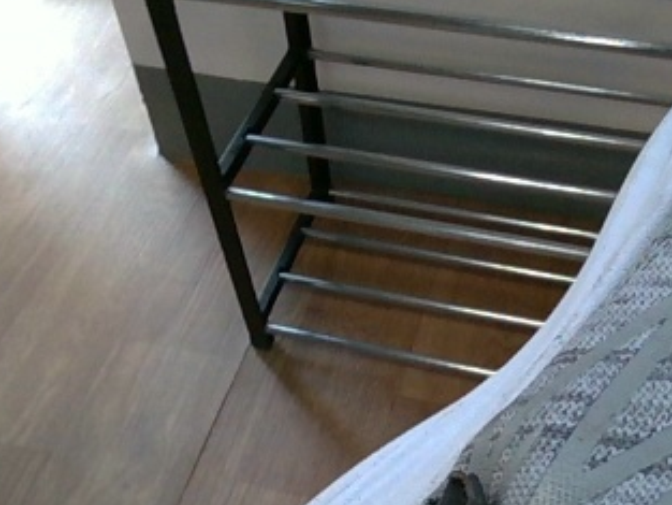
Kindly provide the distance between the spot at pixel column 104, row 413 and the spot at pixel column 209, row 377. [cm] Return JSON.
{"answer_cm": 9.6}
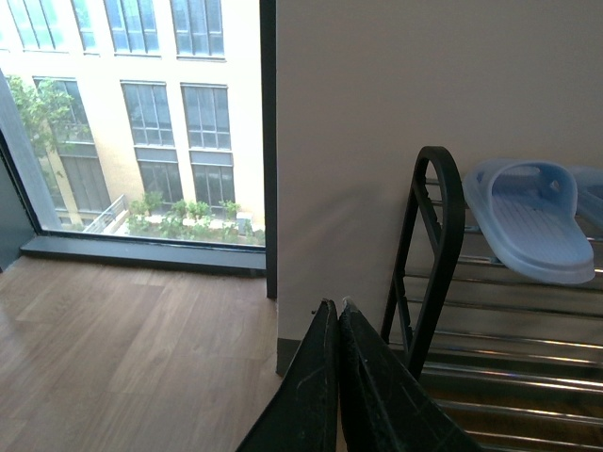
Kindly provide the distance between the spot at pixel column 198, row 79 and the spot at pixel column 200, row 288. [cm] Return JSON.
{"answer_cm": 54.0}
